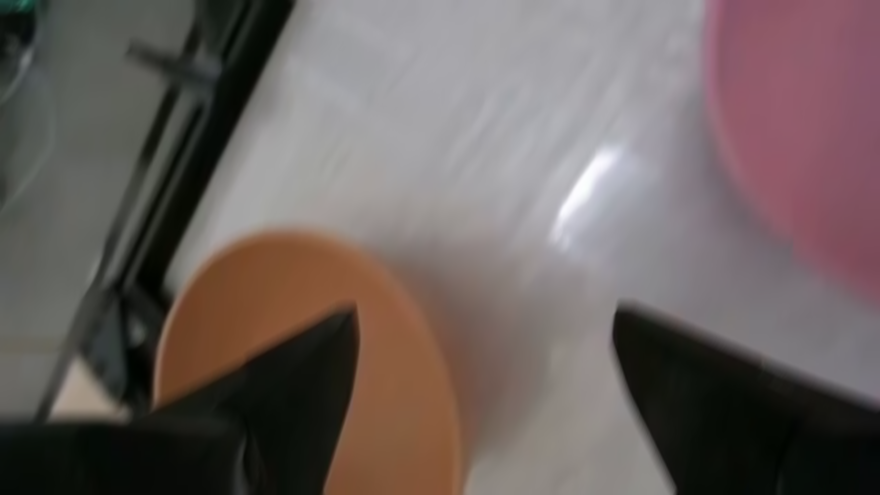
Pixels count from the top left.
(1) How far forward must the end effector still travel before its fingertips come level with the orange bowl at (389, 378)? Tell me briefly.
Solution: About 104 mm along the axis.
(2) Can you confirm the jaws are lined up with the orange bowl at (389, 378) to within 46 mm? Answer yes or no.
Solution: No.
